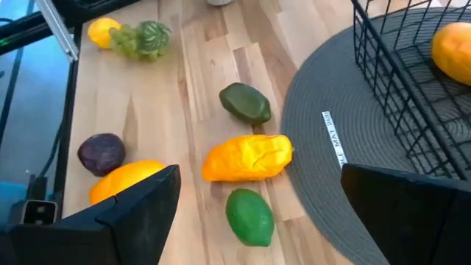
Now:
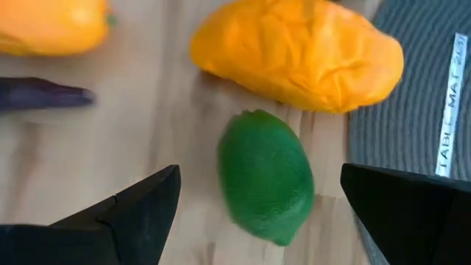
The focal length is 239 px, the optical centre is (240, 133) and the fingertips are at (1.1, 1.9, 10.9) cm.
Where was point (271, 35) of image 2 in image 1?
[227, 159]
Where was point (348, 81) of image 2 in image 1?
[263, 163]
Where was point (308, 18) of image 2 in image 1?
[238, 148]
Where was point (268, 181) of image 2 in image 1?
[247, 215]
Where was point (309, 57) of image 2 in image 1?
[243, 160]
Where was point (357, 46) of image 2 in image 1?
[260, 147]
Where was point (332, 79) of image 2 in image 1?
[256, 165]
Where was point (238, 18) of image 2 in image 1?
[213, 156]
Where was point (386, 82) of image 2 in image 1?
[284, 154]
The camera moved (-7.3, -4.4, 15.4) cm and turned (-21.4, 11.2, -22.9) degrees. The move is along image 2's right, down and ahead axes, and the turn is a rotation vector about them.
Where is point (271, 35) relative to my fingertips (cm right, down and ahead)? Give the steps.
Same point in image 1: (227, 159)
Lens distortion: small
Corrected for the turn = (227, 159) rotated by (21.4, -11.2, 22.9) degrees = (187, 52)
Shift in x = 187 - 271 = -84 px
Pixels from centre = 187 - 240 = -53 px
Depth = (focal length * move right - pixels from centre * move ahead) / shift = (239 * (-7.3) - (-53) * 15.4) / (-84) = (-1744.7 - (-816.2)) / (-84) = -928.5 / (-84) = 11.1 cm
Right of the camera = (x - centre x) * depth / focal length = (271 - 240) * 11.1 / 239 = 1.4 cm
Down from the camera = (y - centre y) * depth / focal length = (35 - 133) * 11.1 / 239 = -4.6 cm
From the fingertips = (right, down, depth) - fingertips = (1.4, -4.6, 11.1) - (1.1, 1.9, 10.9) = (0.3, -6.5, 0.2) cm
Between the fingers? no
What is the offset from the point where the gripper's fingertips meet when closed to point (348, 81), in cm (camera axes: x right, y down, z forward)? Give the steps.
Same point in image 1: (263, 163)
Lens distortion: small
Corrected for the turn = (263, 163) rotated by (21.4, -11.2, 22.9) degrees = (221, 72)
Shift in x = 221 - 348 = -127 px
Pixels from centre = 221 - 240 = -19 px
Depth = (focal length * move right - pixels from centre * move ahead) / shift = (239 * (-7.3) - (-19) * 15.4) / (-127) = (-1744.7 - (-292.6)) / (-127) = -1452.1 / (-127) = 11.4 cm
Right of the camera = (x - centre x) * depth / focal length = (348 - 240) * 11.4 / 239 = 5.2 cm
Down from the camera = (y - centre y) * depth / focal length = (81 - 133) * 11.4 / 239 = -2.5 cm
From the fingertips = (right, down, depth) - fingertips = (5.2, -2.5, 11.4) - (1.1, 1.9, 10.9) = (4.1, -4.4, 0.5) cm
Between the fingers? no
